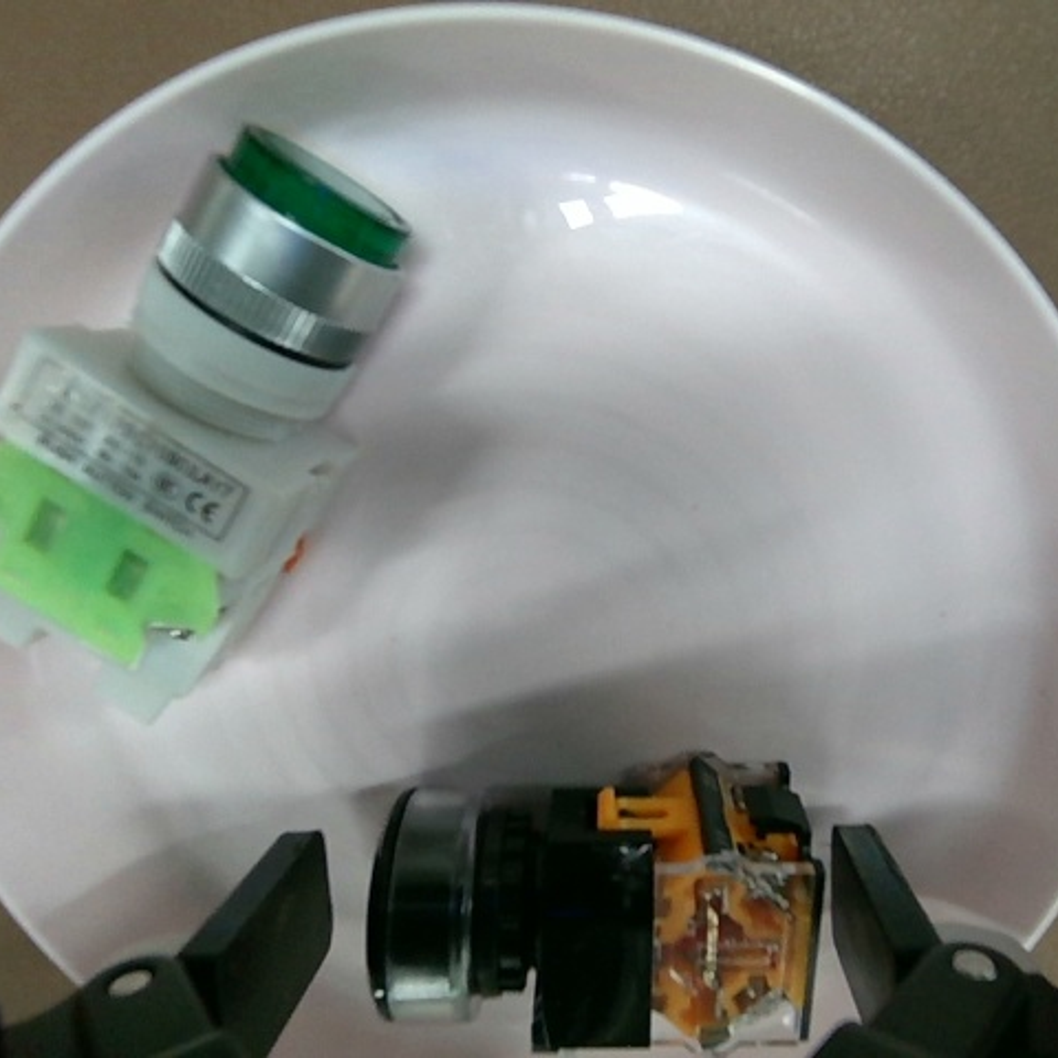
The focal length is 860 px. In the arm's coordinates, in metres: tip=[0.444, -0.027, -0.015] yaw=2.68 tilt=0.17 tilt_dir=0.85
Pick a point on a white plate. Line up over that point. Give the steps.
White plate: at (746, 463)
Where the gripper would land: (578, 843)
Offset right in the picture ≈ 0.029 m
Offset up in the picture ≈ 0.076 m
Picture right, in the arm's axes = (cos(yaw), sin(yaw)) = (cos(2.68), sin(2.68)) = (-0.895, 0.445)
Picture up, in the arm's axes = (-sin(yaw), cos(yaw)) = (-0.445, -0.895)
Move = offset right · picture right + offset up · picture up = 0.029 · (-0.895, 0.445) + 0.076 · (-0.445, -0.895) = (-0.060, -0.055) m
Goal = tip + move = (0.444, -0.027) + (-0.060, -0.055) = (0.384, -0.082) m
Distance to move = √((-0.060)² + (-0.055)²) = 0.081 m
Lined up before the move (within 0.02 m)? 0.081 ≥ 0.02, so no
